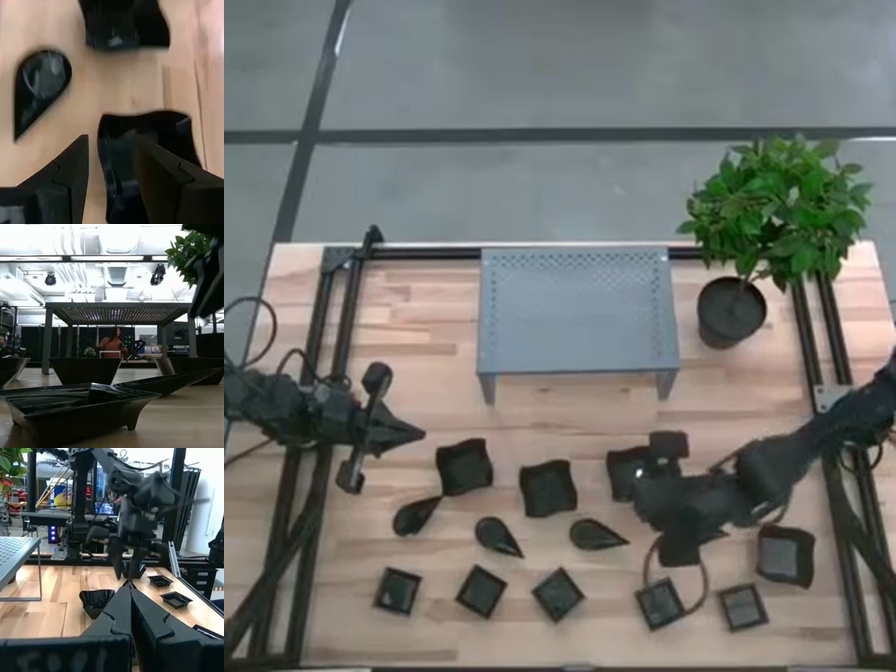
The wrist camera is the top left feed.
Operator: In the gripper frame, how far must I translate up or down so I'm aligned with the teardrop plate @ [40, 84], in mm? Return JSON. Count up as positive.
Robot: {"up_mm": 14}
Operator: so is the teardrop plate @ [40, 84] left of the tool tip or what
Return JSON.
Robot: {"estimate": true}
